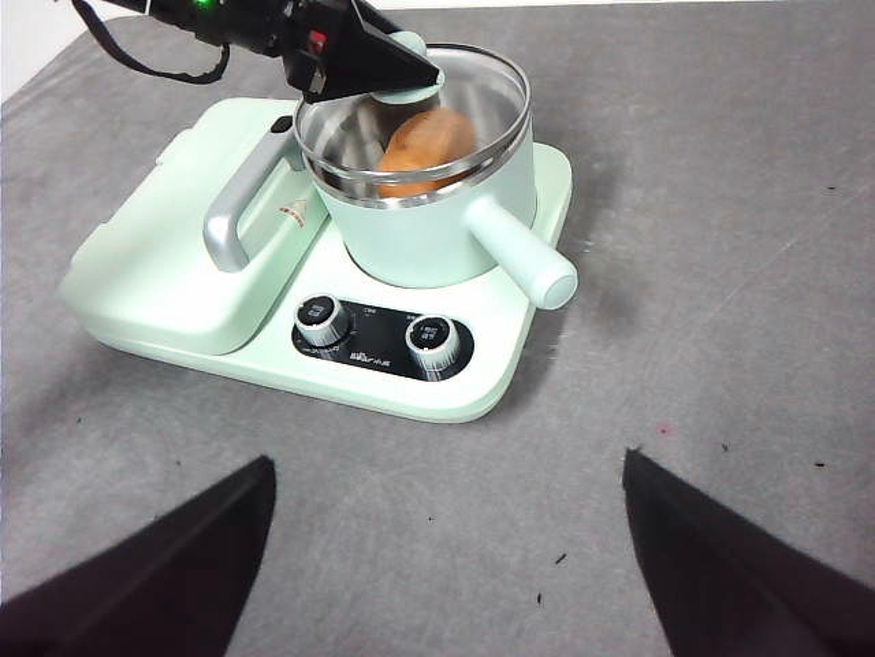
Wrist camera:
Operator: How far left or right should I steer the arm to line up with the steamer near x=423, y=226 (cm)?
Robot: Left: 1.6 cm.
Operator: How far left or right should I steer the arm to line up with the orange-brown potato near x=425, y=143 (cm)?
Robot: Left: 1.5 cm.
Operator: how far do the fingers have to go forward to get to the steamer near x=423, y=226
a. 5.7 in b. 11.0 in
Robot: b. 11.0 in
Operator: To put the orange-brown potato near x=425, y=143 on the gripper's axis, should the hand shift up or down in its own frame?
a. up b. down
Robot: a. up
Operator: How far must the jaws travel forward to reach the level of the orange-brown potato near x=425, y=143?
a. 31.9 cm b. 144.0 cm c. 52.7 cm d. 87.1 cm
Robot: a. 31.9 cm
